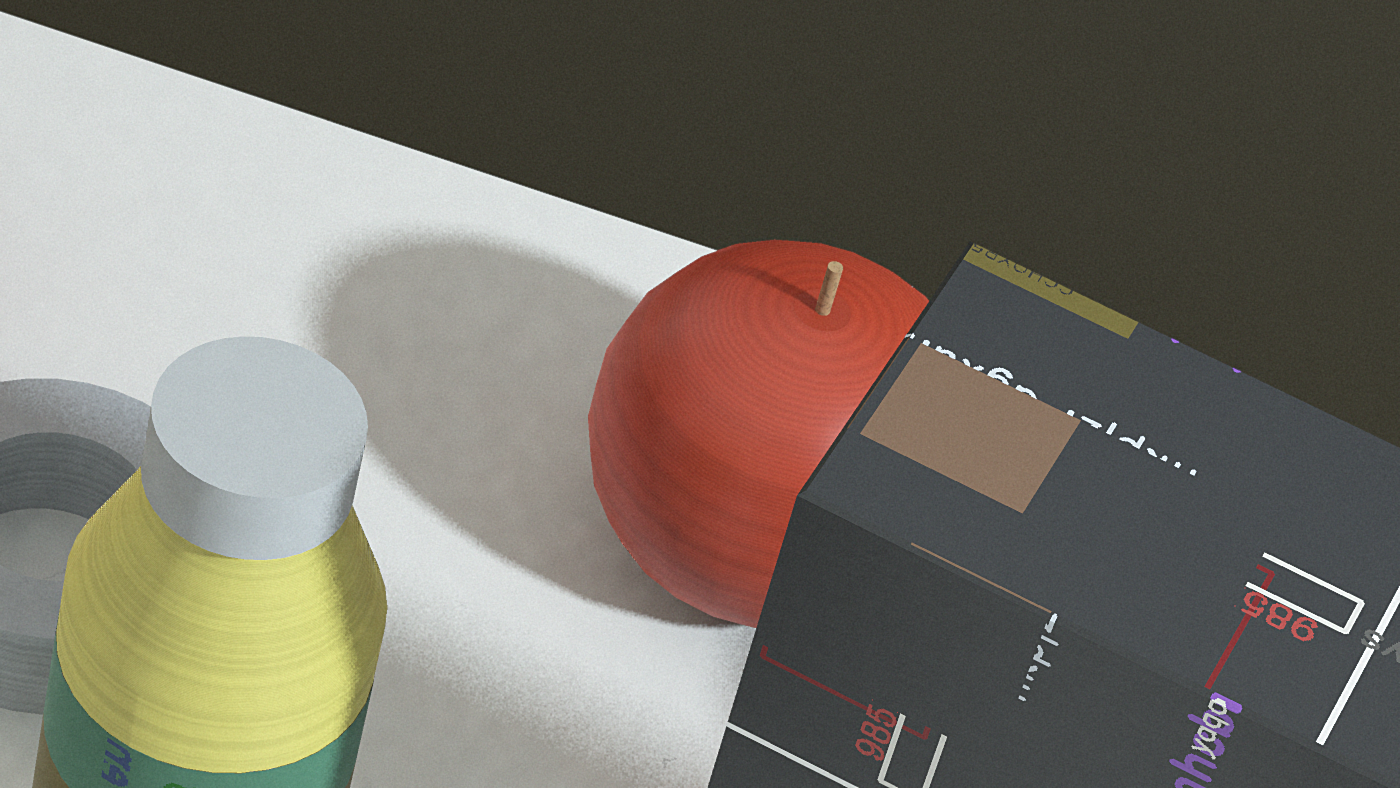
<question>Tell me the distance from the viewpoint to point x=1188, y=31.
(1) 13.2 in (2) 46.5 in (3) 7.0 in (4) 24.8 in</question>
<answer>2</answer>
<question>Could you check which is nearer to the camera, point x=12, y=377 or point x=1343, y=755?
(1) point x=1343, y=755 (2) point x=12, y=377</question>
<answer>1</answer>
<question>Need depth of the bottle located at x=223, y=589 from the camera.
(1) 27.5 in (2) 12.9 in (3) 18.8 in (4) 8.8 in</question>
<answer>1</answer>
